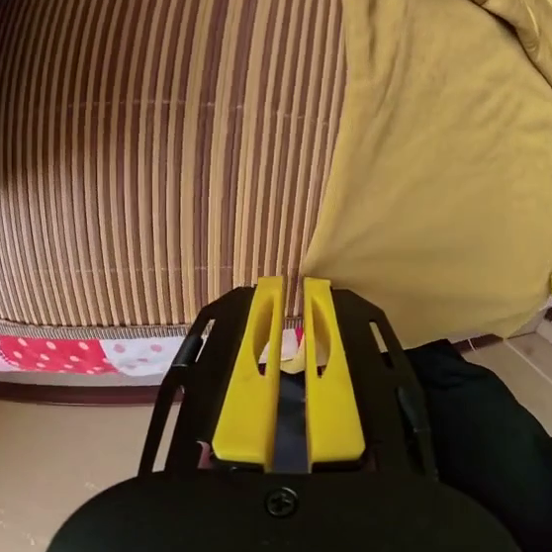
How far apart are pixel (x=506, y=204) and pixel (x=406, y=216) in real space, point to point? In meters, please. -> 0.184m.
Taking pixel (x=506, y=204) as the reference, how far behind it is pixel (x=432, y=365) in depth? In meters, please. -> 0.090m.
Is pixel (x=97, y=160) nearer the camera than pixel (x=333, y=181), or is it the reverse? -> Pixel (x=97, y=160).
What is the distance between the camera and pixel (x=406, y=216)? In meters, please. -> 0.241m.
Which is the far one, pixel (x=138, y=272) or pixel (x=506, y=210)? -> Pixel (x=506, y=210).
